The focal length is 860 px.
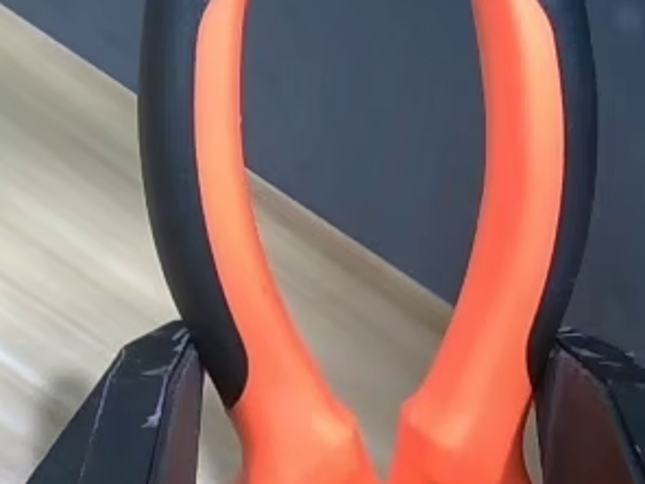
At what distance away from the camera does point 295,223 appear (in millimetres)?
280

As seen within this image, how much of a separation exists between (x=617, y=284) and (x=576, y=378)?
0.467ft

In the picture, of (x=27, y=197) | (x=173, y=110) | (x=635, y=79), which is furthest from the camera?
(x=27, y=197)

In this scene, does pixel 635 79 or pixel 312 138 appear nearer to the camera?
pixel 635 79

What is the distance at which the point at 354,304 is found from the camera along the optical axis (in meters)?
0.268

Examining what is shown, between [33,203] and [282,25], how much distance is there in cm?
9.0

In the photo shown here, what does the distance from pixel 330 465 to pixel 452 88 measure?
14.0 centimetres

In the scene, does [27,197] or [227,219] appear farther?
[27,197]

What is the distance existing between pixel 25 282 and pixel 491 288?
164mm

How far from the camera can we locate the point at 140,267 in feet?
0.832

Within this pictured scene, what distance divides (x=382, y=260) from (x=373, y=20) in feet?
0.270

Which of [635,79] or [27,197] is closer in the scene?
[635,79]

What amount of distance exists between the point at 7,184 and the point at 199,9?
169 mm

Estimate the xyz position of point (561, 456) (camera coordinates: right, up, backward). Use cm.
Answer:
(3.0, -2.7, -10.9)

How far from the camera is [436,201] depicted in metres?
0.255

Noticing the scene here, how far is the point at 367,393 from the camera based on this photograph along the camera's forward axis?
251 millimetres

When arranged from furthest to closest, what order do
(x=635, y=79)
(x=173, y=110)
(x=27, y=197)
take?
(x=27, y=197)
(x=635, y=79)
(x=173, y=110)

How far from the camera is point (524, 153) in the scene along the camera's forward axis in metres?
0.113

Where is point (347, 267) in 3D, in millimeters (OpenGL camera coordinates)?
(8, -8, -275)

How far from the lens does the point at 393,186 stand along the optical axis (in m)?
0.258

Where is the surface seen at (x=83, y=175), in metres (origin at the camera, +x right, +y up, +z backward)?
(-0.074, 0.021, -0.267)

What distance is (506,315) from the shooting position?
11.3 centimetres

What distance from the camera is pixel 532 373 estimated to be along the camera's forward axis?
0.375 ft
